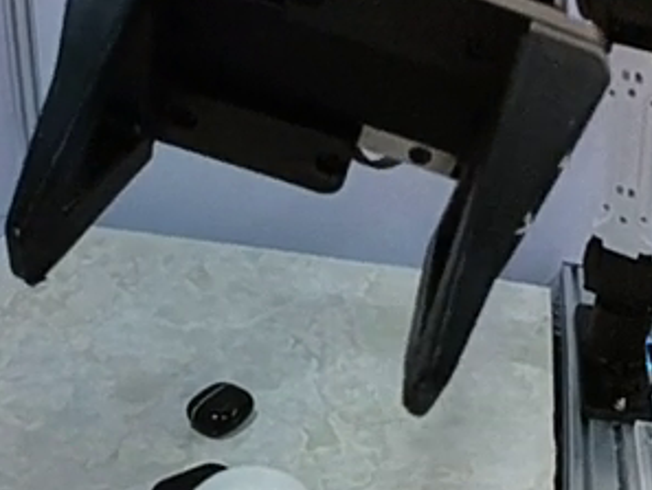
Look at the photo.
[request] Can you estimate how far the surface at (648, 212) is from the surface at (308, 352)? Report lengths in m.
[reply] around 0.338m
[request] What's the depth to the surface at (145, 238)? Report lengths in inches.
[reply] around 36.9in
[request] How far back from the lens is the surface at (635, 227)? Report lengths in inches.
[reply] around 23.0in
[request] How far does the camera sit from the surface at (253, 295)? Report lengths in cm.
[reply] around 80.9cm
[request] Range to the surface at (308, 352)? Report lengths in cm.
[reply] around 70.9cm
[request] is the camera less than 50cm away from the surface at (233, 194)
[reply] no
